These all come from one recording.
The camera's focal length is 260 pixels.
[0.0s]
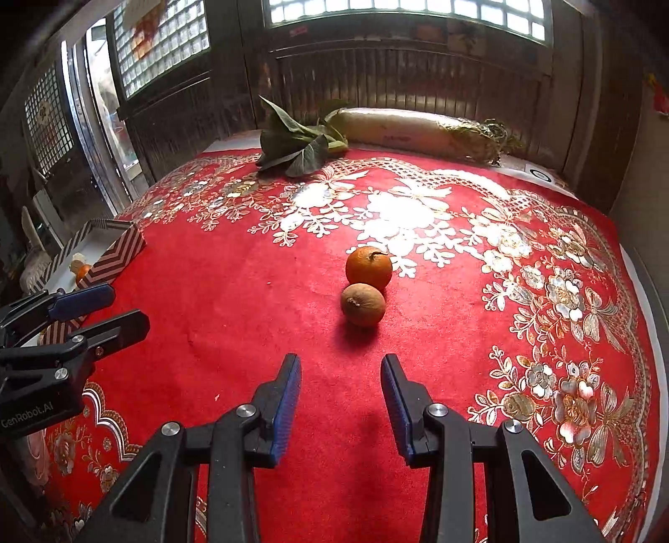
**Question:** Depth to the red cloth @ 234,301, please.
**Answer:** Roughly 0.188 m from the viewpoint.

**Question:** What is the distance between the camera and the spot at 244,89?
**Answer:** Estimated at 0.497 m.

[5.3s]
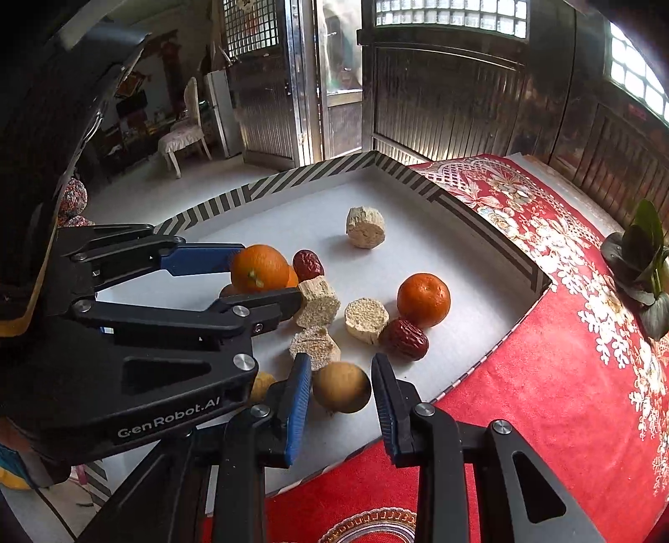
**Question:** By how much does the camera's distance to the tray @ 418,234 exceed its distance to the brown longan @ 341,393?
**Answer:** The gap is 0.106 m.

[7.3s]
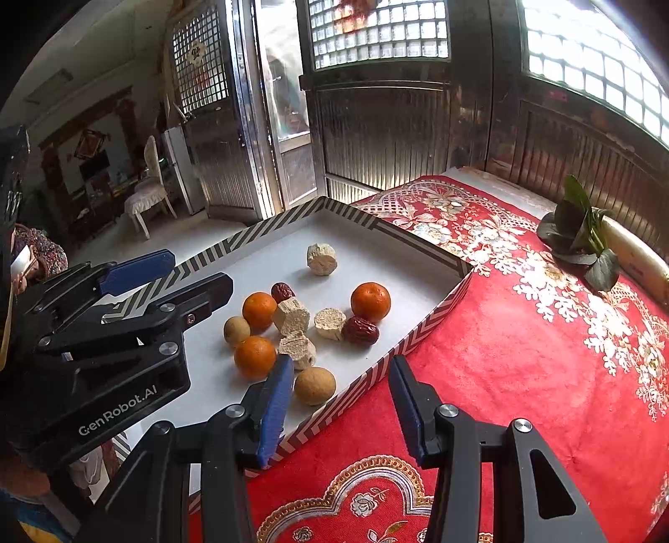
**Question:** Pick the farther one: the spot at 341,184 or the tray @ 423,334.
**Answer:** That would be the spot at 341,184.

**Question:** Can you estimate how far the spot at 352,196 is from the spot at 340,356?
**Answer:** Around 1.011 m.

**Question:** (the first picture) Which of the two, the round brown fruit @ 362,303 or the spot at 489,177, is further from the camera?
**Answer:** The spot at 489,177 is farther.

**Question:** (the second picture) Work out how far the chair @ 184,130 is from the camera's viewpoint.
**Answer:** Its depth is about 1.937 m.

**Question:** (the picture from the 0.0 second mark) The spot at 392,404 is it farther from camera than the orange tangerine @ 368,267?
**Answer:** no

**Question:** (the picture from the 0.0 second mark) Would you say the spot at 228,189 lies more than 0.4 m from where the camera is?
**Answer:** no

